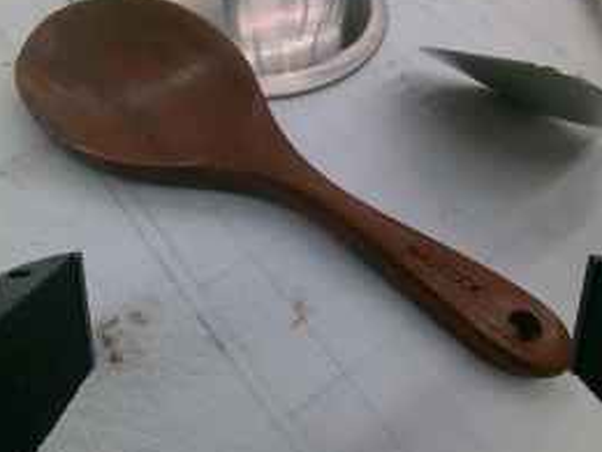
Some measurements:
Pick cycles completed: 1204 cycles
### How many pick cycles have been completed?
1204 cycles

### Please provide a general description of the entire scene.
A brown wooden spoon with lettering and a hole in its handle rests on a white surface marked with faint lines and smudges. Behind it are part of a shiny metal container and a thin grey metal object. Dark gripper jaws are visible at the left and right edges.

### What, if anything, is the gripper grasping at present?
The gripper does not appear to be grasping anything.

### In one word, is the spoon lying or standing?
Lying

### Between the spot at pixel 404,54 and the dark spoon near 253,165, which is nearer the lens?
the dark spoon near 253,165

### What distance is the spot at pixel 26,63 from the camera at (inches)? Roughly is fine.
7 in

